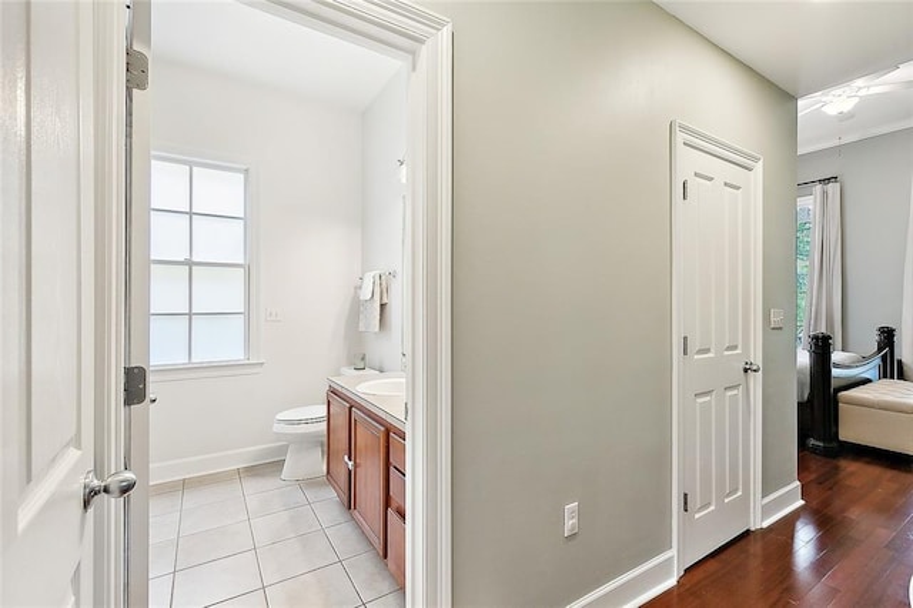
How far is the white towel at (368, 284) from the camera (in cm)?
347.7
